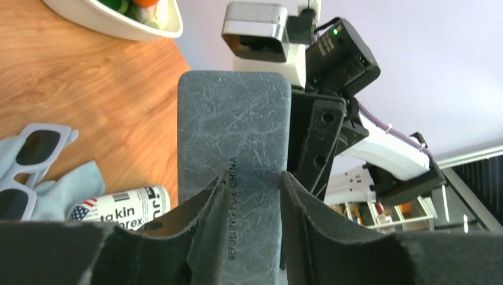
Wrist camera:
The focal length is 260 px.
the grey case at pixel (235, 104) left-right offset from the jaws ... left 0.010 m
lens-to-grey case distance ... 0.140 m
